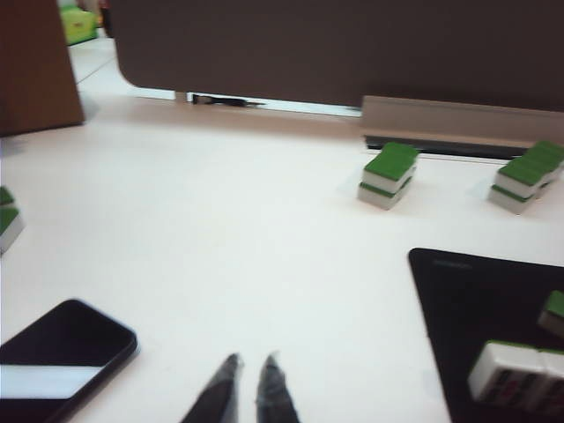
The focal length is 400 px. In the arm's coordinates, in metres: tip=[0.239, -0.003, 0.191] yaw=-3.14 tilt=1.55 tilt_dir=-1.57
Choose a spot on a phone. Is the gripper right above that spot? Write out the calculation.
Phone: at (62, 347)
Where the gripper would land: below the picture
Error right in the picture ≈ -0.140 m
Error up in the picture ≈ 0.127 m
Picture right, in the arm's axes = (cos(yaw), sin(yaw)) = (cos(-3.14), sin(-3.14)) = (-1.000, -0.002)
Picture up, in the arm's axes = (-sin(yaw), cos(yaw)) = (0.002, -1.000)
Move = error right · picture right + error up · picture up = -0.140 · (-1.000, -0.002) + 0.127 · (0.002, -1.000) = (0.140, -0.127) m
Target = tip + move = (0.239, -0.003) + (0.140, -0.127) = (0.379, -0.130) m
Length of the move = √(0.140² + (-0.127)²) = 0.189 m
Lined up (within 0.02 m)? 0.189 ≥ 0.02, so no
